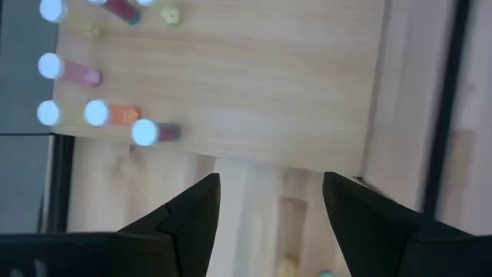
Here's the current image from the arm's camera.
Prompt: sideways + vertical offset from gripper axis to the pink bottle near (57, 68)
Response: left: 212 mm, up: 38 mm

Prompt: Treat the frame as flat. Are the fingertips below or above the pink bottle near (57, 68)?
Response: below

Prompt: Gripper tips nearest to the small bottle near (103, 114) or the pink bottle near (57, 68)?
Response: small bottle

